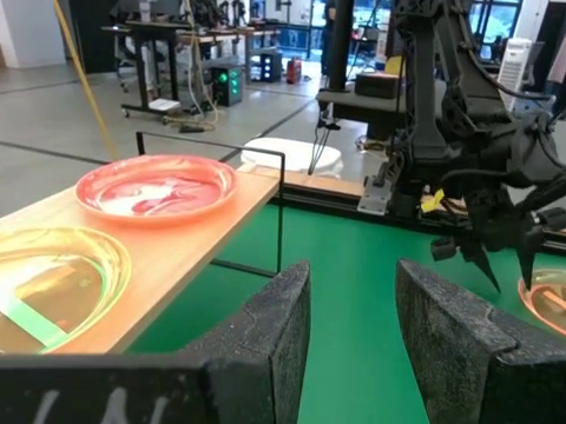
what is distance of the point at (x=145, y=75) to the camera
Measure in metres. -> 3.782 m.
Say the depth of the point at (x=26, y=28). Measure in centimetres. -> 515.7 cm.
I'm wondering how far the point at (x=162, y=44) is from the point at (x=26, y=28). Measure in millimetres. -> 2534 mm.
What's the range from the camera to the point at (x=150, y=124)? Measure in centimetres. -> 368.0 cm.
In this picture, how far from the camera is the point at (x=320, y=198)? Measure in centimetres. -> 73.1 cm.
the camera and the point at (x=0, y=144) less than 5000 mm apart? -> Yes.
